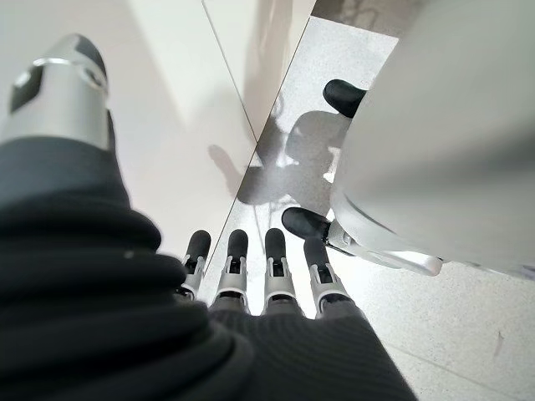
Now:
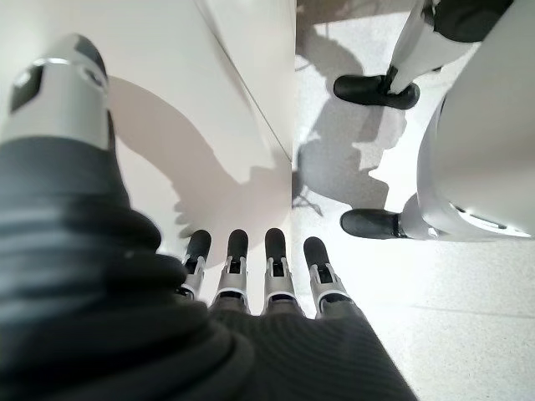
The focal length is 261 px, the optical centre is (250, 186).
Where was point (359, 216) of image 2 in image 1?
[300, 214]
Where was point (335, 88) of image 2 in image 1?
[326, 89]
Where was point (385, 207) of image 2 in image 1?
[327, 215]
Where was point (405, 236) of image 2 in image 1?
[330, 244]
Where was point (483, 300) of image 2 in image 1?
[376, 324]
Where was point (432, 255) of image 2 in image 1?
[348, 270]
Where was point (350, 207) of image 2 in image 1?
[296, 204]
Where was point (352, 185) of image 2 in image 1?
[305, 185]
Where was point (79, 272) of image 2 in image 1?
on the gripper
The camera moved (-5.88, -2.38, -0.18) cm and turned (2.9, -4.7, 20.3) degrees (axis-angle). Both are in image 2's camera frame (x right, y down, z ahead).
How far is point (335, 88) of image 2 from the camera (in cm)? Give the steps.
Match in image 1: (326, 89)
Lens distortion: small
Corrected for the turn = (326, 89) rotated by (-2.9, 4.7, -20.3) degrees = (311, 78)
Shift in x = 311 - 335 = -24 px
Pixels from centre = 311 - 250 = 61 px
Depth = (focal length × move right - pixels from centre × move ahead) / shift = (261 × (-5.88) - 61 × (-0.18)) / (-24) = (-1534.68 - (-10.98)) / (-24) = -1523.7 / (-24) = 63.5 cm
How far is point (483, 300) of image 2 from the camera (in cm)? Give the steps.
Match in image 1: (376, 324)
Lens distortion: too large to triangulate
Estimated depth ≈ 54.1 cm
